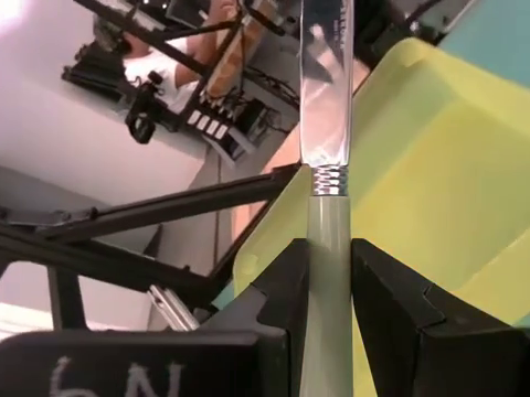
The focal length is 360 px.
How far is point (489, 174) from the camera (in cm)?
23.5
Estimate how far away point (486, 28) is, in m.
0.289
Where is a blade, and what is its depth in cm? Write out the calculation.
Position in the image: (316, 104)
Edge pixels: (300, 83), (351, 83)
Apparent size = 351 - 300 = 51 px
True size ≈ 1.3 cm
Depth = focal length · true size / apparent size = 360 · 1.3 / 51 = 9.2 cm
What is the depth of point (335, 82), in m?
0.095
